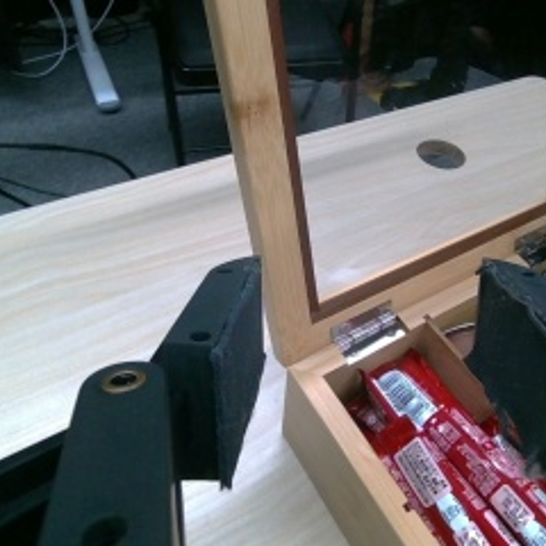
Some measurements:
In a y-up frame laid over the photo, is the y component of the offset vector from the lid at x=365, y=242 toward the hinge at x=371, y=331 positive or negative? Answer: Negative.
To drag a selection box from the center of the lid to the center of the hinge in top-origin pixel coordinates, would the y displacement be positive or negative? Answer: Positive.
